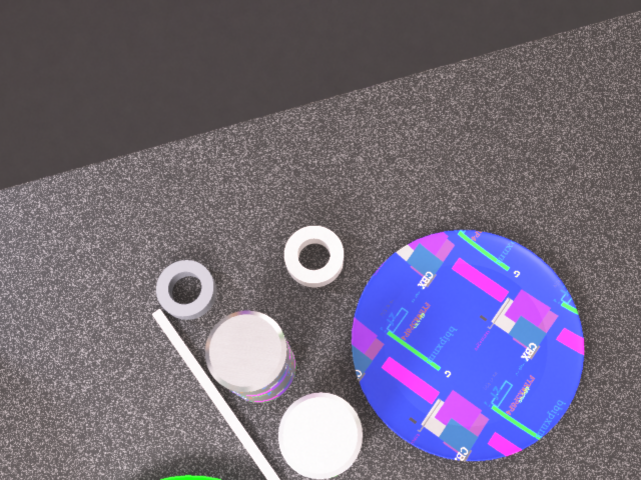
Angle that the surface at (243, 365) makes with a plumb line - 90°
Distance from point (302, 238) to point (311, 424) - 8.2 in
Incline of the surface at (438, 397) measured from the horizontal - 0°
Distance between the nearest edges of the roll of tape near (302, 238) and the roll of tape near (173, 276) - 2.8 in
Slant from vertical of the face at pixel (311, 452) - 90°
